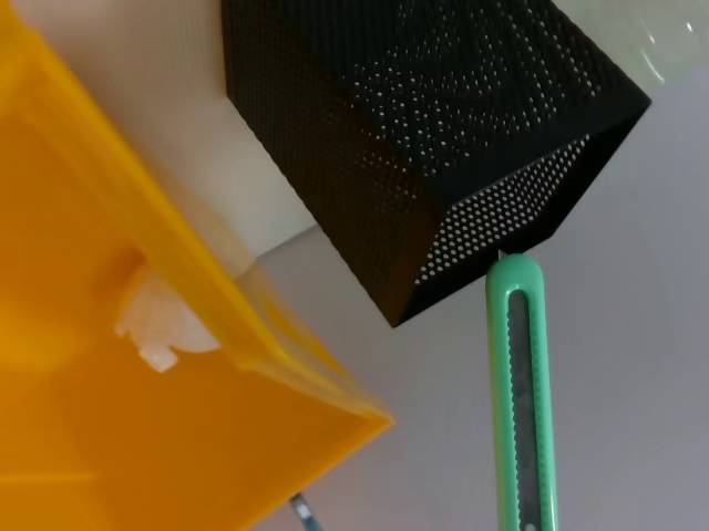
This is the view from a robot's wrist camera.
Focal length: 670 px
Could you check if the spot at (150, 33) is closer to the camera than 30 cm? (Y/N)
Y

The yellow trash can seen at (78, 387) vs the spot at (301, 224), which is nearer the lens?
yellow trash can seen at (78, 387)

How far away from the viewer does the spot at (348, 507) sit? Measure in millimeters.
331

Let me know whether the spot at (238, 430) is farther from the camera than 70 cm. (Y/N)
N

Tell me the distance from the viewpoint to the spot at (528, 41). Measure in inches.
7.4

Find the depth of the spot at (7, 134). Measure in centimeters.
20.3

